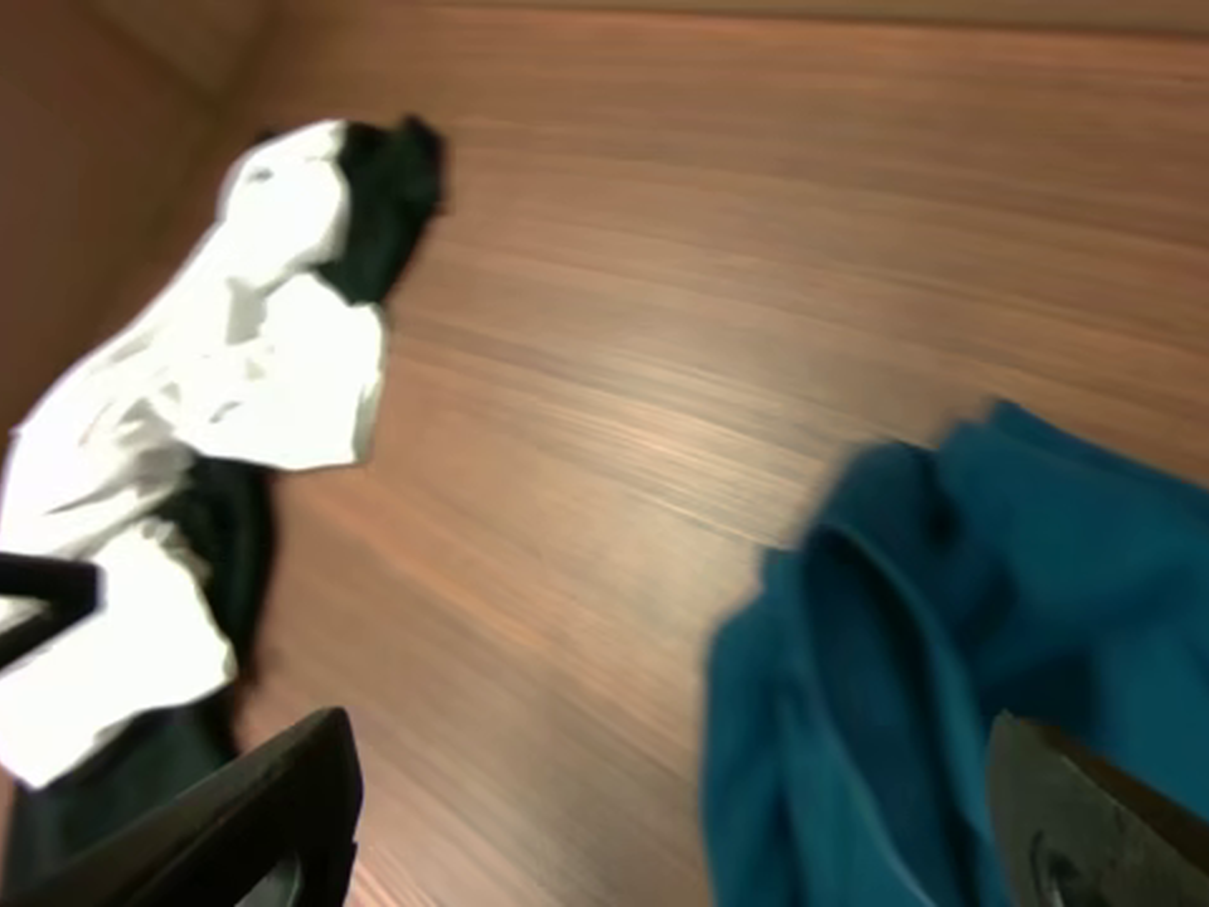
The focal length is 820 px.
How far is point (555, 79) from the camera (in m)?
0.542
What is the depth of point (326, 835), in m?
0.085
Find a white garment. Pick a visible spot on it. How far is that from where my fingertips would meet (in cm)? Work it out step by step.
Where the fingertips would meet: pixel (687, 751), depth: about 9.5 cm
White garment: pixel (235, 376), depth: about 53.8 cm
Ahead = object depth - fingertip depth = 53.8 - 9.5 = 44.3 cm
Right of the fingertips: about -30.1 cm
Down from the fingertips: about -8.4 cm
Distance = sqrt(ahead^2 + right^2 + down^2) = sqrt(44.3^2 + (-30.1)^2 + (-8.4)^2) = 54.2 cm
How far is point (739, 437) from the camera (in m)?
0.394
